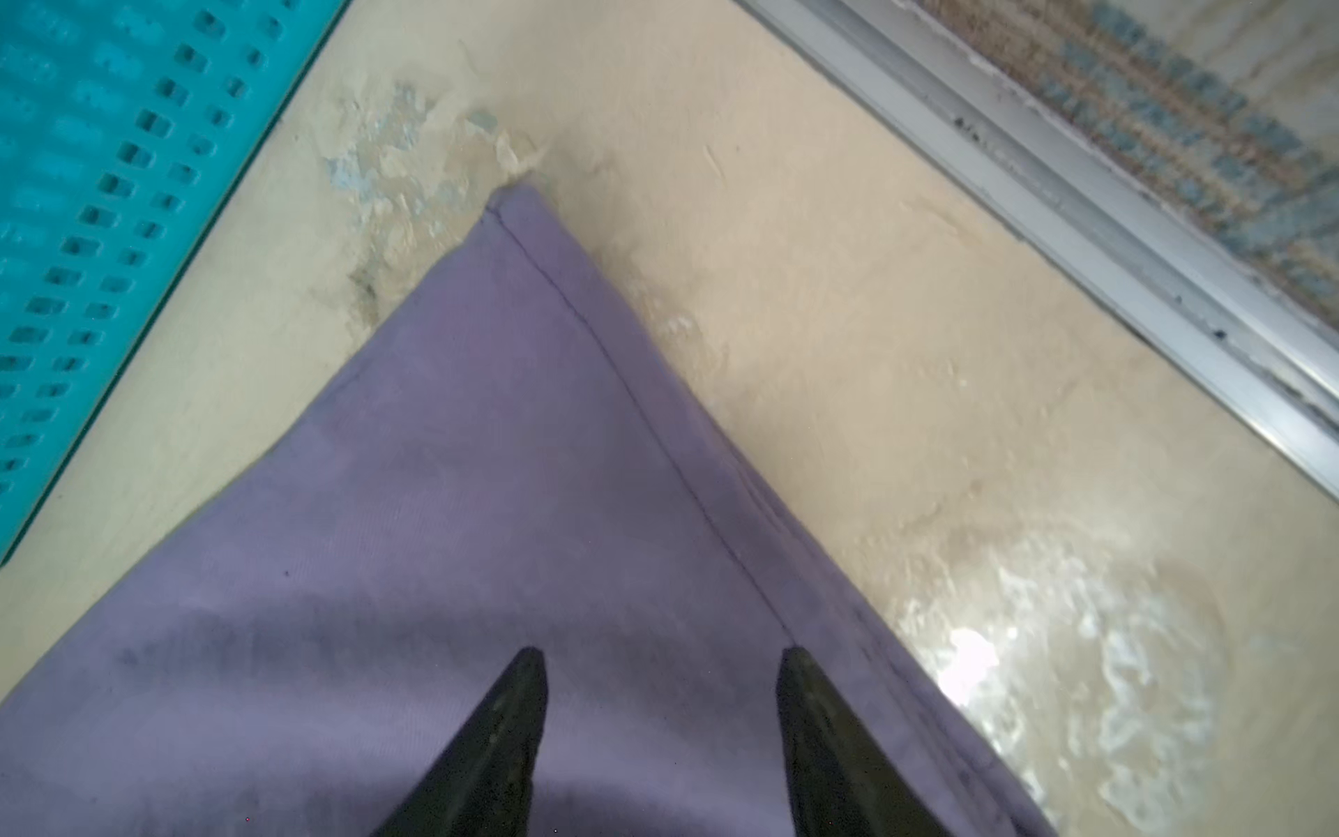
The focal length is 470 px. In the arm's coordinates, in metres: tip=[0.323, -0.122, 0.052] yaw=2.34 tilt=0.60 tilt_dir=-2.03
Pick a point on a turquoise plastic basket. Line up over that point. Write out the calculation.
Turquoise plastic basket: pixel (146, 91)
Spot straight below the gripper: (693, 626)
Offset right in the image ≈ -0.150 m
Offset up in the image ≈ 0.140 m
Image right, in the arm's axes = (cos(yaw), sin(yaw)) = (cos(2.34), sin(2.34)) = (-0.696, 0.718)
Image up, in the arm's axes = (-sin(yaw), cos(yaw)) = (-0.718, -0.696)
Move = offset right · image right + offset up · image up = -0.150 · (-0.696, 0.718) + 0.140 · (-0.718, -0.696) = (0.004, -0.205) m
New position = tip + move = (0.323, -0.122) + (0.004, -0.205) = (0.327, -0.327) m
Length of the move = √(0.004² + (-0.205)²) = 0.205 m
Already lined up (within 0.02 m)? 0.205 ≥ 0.02, so no
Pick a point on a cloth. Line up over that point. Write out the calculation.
Cloth: pixel (504, 492)
Spot straight below the gripper: (693, 626)
Offset right in the image ≈ -0.059 m
Offset up in the image ≈ 0.033 m
Image right, in the arm's axes = (cos(yaw), sin(yaw)) = (cos(2.34), sin(2.34)) = (-0.696, 0.718)
Image up, in the arm's axes = (-sin(yaw), cos(yaw)) = (-0.718, -0.696)
Move = offset right · image right + offset up · image up = -0.059 · (-0.696, 0.718) + 0.033 · (-0.718, -0.696) = (0.017, -0.065) m
New position = tip + move = (0.323, -0.122) + (0.017, -0.065) = (0.340, -0.187) m
Length of the move = √(0.017² + (-0.065)²) = 0.067 m
Already lined up (within 0.02 m)? 0.067 ≥ 0.02, so no
